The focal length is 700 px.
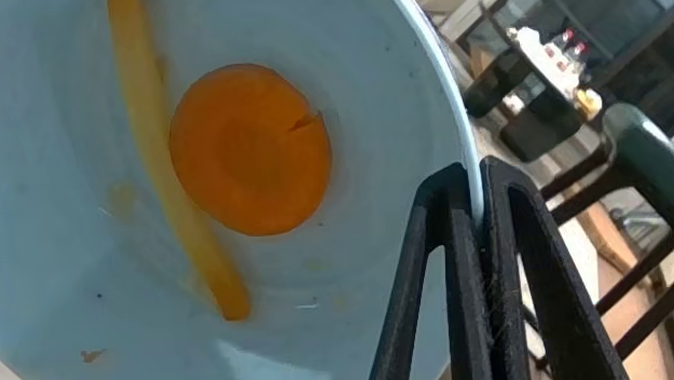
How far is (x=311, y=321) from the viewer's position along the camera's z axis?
0.637 ft

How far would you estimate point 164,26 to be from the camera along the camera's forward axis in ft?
0.58

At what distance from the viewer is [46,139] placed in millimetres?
184

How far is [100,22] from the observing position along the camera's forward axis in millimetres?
178

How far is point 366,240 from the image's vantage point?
18.7 centimetres

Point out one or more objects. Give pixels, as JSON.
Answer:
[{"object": "carrot slice", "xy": [252, 147]}, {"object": "light-blue dish", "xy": [157, 134]}]

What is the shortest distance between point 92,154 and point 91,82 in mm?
19

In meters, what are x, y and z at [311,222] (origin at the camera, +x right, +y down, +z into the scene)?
(-0.007, 0.009, 0.193)

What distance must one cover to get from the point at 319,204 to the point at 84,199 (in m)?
0.06

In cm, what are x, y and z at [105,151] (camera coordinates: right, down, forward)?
(-6.1, -1.0, 19.2)

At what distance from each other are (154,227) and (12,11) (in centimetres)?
6.5

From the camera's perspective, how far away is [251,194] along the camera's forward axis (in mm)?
193

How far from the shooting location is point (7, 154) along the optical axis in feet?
0.58

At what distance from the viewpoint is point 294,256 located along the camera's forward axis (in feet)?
0.65

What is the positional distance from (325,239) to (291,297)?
0.02m
